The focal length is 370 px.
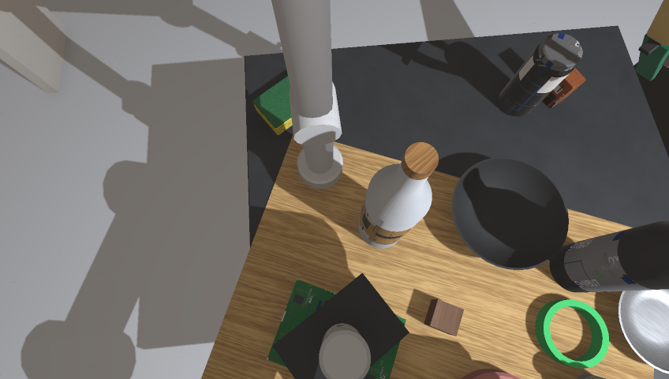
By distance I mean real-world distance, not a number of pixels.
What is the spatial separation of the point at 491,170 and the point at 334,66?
0.341 m

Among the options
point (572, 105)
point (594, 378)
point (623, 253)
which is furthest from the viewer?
point (572, 105)

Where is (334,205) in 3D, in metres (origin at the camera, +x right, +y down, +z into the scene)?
(-0.001, 0.027, 0.625)

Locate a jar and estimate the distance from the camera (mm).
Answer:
(540, 73), 559 mm

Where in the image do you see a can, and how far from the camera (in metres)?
(344, 354), 0.375 metres

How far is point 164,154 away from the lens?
1347 mm

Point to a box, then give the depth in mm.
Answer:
(341,309), 515 mm

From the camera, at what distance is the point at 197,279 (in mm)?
1218

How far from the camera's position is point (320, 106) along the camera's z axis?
0.399 meters

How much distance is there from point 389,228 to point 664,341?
1.578 feet

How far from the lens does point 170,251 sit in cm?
124.5

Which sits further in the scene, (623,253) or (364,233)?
(364,233)

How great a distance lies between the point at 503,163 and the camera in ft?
1.962

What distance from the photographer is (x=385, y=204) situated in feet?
1.341

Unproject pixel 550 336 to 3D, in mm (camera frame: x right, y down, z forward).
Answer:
(316, 215, 542)

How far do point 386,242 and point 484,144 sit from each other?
0.273 m

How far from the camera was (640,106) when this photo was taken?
68.2 centimetres

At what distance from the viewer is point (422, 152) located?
0.328 metres

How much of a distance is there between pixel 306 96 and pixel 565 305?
0.493 metres

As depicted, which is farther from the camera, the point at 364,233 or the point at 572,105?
the point at 572,105
